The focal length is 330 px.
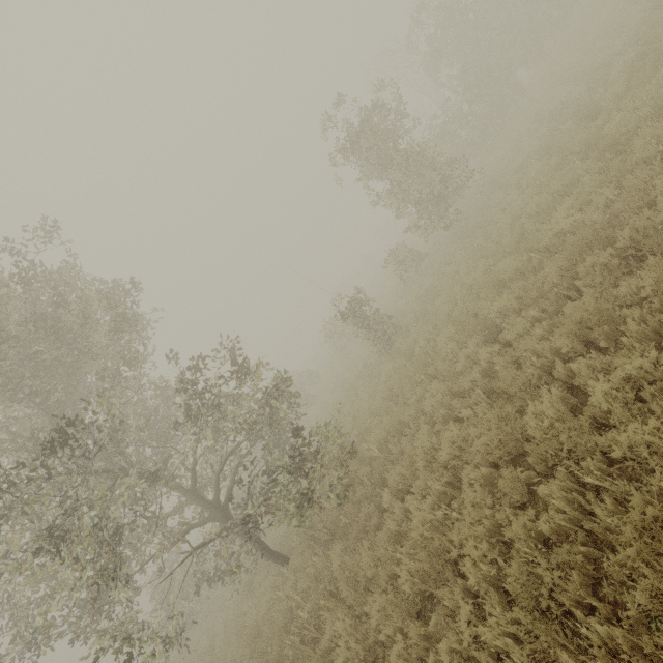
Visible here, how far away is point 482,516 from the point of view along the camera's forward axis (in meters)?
4.51

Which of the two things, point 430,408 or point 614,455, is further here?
point 430,408

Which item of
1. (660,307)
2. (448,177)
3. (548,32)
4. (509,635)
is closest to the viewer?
(509,635)

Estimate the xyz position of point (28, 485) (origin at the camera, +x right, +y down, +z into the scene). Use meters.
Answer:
(-5.20, 2.64, 5.68)

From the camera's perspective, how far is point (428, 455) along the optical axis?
634cm

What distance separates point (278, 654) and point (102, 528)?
4432mm

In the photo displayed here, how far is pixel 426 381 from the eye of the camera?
28.7 ft

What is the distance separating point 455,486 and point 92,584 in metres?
6.36

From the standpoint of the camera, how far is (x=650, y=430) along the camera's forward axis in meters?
3.07

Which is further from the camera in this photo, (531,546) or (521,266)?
(521,266)

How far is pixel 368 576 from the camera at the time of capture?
6082 millimetres

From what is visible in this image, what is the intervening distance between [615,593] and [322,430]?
601 cm

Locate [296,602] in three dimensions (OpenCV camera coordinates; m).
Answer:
(-0.79, 6.14, 7.52)

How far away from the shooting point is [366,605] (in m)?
5.51

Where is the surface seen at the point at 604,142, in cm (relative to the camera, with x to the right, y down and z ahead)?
(553, -383, 671)

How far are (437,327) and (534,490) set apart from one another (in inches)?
258

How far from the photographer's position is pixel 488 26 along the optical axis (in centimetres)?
1894

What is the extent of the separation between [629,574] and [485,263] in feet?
25.4

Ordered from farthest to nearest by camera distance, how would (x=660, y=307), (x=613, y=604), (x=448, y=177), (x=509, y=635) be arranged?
(x=448, y=177) → (x=660, y=307) → (x=509, y=635) → (x=613, y=604)

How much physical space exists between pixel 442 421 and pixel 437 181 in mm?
9592

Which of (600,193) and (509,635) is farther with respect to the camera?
(600,193)

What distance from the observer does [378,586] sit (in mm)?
5777

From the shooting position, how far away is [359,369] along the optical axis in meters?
16.0
